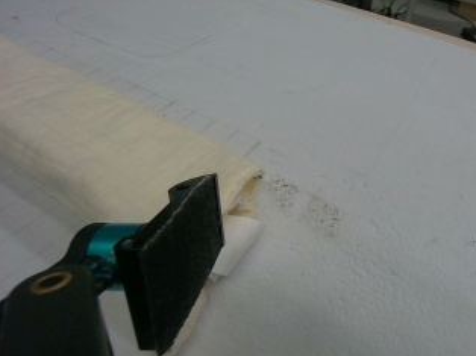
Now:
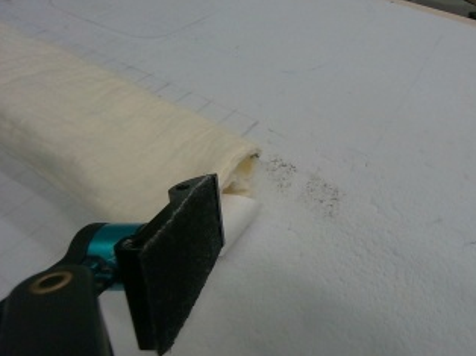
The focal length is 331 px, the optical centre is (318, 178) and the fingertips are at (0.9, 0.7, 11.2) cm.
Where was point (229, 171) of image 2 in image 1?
[235, 194]
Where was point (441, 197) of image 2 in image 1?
[437, 217]
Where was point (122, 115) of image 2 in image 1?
[129, 137]
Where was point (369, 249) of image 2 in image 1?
[368, 268]
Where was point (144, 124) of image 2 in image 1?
[152, 146]
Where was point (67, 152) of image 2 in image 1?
[78, 174]
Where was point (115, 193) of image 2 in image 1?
[126, 215]
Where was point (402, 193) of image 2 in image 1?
[400, 213]
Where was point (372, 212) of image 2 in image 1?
[371, 232]
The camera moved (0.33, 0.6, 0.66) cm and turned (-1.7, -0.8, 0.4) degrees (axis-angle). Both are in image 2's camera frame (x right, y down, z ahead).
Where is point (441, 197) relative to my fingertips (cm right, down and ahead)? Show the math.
Same point in image 1: (437, 217)
Lens distortion: small
Corrected for the turn = (437, 217) rotated by (1.7, 0.8, -0.4) degrees = (442, 206)
Parallax in y = 206 - 197 = 9 px, too small to triangulate
Depth by eye ≈ 18.7 cm
Right of the camera = (x - centre x) · depth / focal length = (441 - 318) · 18.7 / 331 = 6.9 cm
Down from the camera = (y - centre y) · depth / focal length = (197 - 178) · 18.7 / 331 = 1.1 cm
Offset = (right, down, depth) - fingertips = (6.9, 1.1, 18.7) - (0.9, 0.7, 11.2) = (6.0, 0.4, 7.5) cm
Would the fingertips close on that exact spot? no
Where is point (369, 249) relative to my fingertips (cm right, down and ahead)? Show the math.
Same point in image 1: (368, 268)
Lens distortion: small
Corrected for the turn = (368, 268) rotated by (1.7, 0.8, -0.4) degrees = (373, 257)
Parallax in y = 257 - 249 = 8 px, too small to triangulate
Depth by eye ≈ 16.1 cm
Right of the camera = (x - centre x) · depth / focal length = (369 - 318) · 16.1 / 331 = 2.5 cm
Down from the camera = (y - centre y) · depth / focal length = (249 - 178) · 16.1 / 331 = 3.5 cm
Offset = (right, down, depth) - fingertips = (2.5, 3.5, 16.1) - (0.9, 0.7, 11.2) = (1.6, 2.8, 4.9) cm
Would the fingertips close on that exact spot? no
